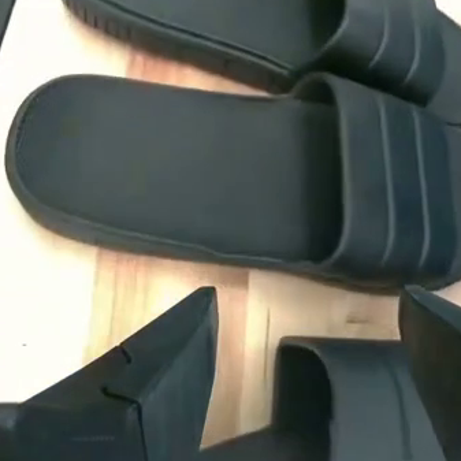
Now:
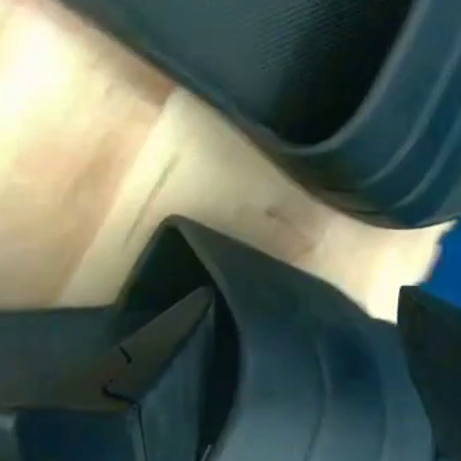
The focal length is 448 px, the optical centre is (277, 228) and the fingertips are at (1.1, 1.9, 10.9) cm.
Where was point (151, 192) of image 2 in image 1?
[265, 338]
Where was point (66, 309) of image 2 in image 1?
[244, 437]
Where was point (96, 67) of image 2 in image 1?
[200, 282]
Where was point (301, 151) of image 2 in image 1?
[333, 262]
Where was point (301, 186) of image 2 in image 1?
[361, 293]
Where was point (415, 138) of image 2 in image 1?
[392, 222]
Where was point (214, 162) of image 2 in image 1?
[294, 302]
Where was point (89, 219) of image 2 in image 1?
[234, 370]
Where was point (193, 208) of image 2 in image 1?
[294, 333]
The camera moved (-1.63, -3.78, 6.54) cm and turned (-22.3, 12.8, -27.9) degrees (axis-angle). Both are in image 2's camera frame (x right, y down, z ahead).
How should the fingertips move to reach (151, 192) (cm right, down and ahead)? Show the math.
Match in image 1: (265, 338)
Lens distortion: small
Corrected for the turn = (265, 338) rotated by (22.3, -12.8, 27.9) degrees = (157, 124)
Parallax in y = 124 - 192 = -68 px
Pixels from centre = 124 - 228 = -104 px
Depth = (focal length × move down - pixels from centre × move ahead) / parallax = (448 × (-3.78) - (-104) × 6.54) / (-68) = (-1693.44 - (-680.16)) / (-68) = -1013.28 / (-68) = 14.9 cm
Right of the camera = (x - centre x) × depth / focal length = (151 - 277) × 14.9 / 448 = -4.2 cm
Down from the camera = (y - centre y) × depth / focal length = (192 - 228) × 14.9 / 448 = -1.2 cm
From the fingertips = (right, down, depth) - fingertips = (-4.2, -1.2, 14.9) - (1.1, 1.9, 10.9) = (-5.3, -3.1, 4.0) cm
Between the fingers? no
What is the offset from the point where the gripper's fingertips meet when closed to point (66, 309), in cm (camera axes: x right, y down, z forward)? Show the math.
Match in image 1: (244, 437)
Lens distortion: small
Corrected for the turn = (244, 437) rotated by (22.3, -12.8, 27.9) degrees = (98, 200)
Parallax in y = 200 - 309 = -109 px
Pixels from centre = 200 - 228 = -28 px
Depth = (focal length × move down - pixels from centre × move ahead) / parallax = (448 × (-3.78) - (-28) × 6.54) / (-109) = (-1693.44 - (-183.12)) / (-109) = -1510.32 / (-109) = 13.9 cm
Right of the camera = (x - centre x) × depth / focal length = (66 - 277) × 13.9 / 448 = -6.5 cm
Down from the camera = (y - centre y) × depth / focal length = (309 - 228) × 13.9 / 448 = 2.5 cm
From the fingertips = (right, down, depth) - fingertips = (-6.5, 2.5, 13.9) - (1.1, 1.9, 10.9) = (-7.6, 0.6, 3.0) cm
Between the fingers? no
